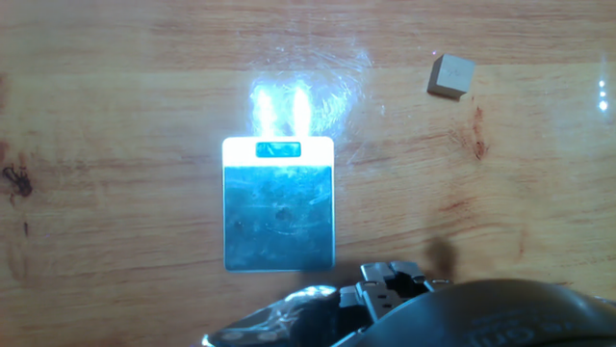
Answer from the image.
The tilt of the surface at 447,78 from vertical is 86°.
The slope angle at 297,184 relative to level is 1°.
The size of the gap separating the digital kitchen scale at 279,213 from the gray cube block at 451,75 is 10.3 cm.
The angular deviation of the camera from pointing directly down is 2°.
